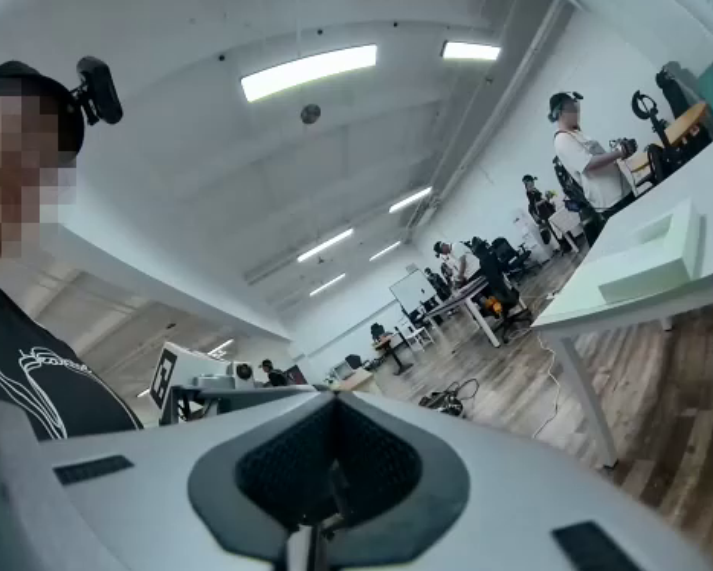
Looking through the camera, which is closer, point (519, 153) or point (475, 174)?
point (519, 153)

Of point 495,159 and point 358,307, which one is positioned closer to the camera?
point 495,159

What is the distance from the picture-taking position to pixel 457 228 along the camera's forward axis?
6.689 metres

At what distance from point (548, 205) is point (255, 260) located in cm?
617.2

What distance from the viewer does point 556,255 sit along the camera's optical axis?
402.0 cm

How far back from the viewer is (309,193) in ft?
14.179

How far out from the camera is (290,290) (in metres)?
6.475

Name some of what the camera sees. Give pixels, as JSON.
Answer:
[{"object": "flat pale box", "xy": [651, 264]}]

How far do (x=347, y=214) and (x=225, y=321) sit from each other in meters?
3.959

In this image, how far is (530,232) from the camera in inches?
172.51

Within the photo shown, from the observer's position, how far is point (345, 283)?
6.607 metres

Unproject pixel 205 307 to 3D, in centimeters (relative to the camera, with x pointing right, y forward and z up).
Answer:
(-168.9, 229.0, -25.4)

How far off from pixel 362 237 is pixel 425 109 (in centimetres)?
365.8

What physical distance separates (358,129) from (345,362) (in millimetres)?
5182

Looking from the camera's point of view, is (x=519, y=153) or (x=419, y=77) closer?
(x=419, y=77)

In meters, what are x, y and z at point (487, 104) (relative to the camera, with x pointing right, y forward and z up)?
(2.511, 3.378, 3.367)

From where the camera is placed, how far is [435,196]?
5.968m

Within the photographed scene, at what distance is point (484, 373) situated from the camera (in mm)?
2393
